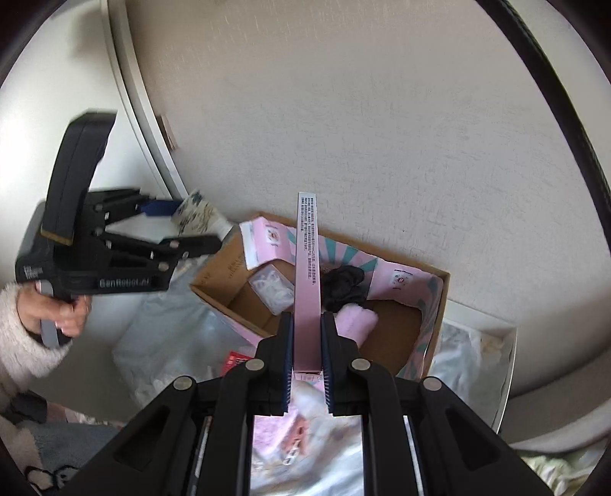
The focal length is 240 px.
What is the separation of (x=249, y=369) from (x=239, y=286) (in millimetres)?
328

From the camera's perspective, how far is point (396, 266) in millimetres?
292

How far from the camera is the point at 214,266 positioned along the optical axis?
13.19 inches

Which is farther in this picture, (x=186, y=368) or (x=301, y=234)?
(x=186, y=368)

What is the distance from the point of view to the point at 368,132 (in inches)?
8.20

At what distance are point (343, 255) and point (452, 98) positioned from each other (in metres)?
0.24

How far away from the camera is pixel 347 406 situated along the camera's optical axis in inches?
2.52

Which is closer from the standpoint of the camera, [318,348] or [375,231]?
[318,348]

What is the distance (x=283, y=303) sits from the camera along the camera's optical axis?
0.37 meters

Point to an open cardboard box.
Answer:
(435,301)

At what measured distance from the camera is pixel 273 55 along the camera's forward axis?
18.3 cm

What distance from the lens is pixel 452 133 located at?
17.3 cm

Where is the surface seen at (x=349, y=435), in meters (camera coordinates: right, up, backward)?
(0.058, -0.227, -0.230)

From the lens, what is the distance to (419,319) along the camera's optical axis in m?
0.31

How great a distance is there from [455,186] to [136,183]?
497 mm

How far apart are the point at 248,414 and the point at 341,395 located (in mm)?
30

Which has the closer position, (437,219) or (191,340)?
(437,219)

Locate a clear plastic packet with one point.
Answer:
(271, 290)

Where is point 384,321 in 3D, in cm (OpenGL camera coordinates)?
(11.9, -9.6, -32.0)
